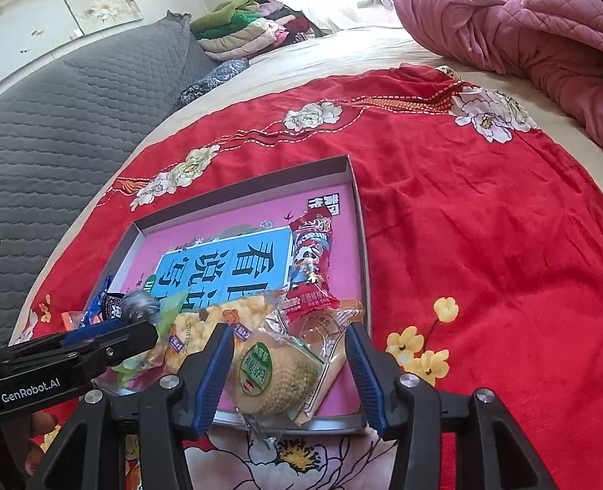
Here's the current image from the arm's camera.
what depth is the spot at pixel (475,107) at
Answer: 270 mm
What is the distance between the camera and the spot at pixel (347,430)?
Answer: 96 mm
Taking the spot at pixel (89,374) as the reference, how far behind it is the spot at pixel (186,161) in depth?
Answer: 373 mm
How far off is the spot at pixel (190,103) from whoever took this picture?
Answer: 977 mm
depth from camera for the spot at pixel (149,148)
Answer: 639 mm
Looking at this photo, what's the depth of the spot at pixel (219,202)?
Answer: 298 mm
What's the straight distance from the spot at pixel (149,148) over to the spot at pixel (347,430)?
Answer: 790 mm
